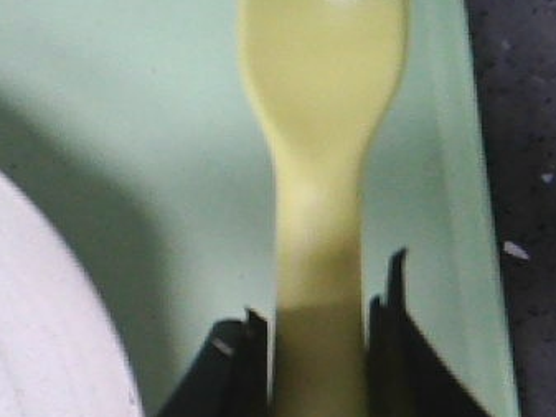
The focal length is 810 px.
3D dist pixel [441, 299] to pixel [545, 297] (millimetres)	29
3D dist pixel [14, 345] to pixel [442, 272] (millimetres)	117
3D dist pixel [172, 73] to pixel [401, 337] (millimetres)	140
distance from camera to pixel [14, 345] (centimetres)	22
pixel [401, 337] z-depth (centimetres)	10
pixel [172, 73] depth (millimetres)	226
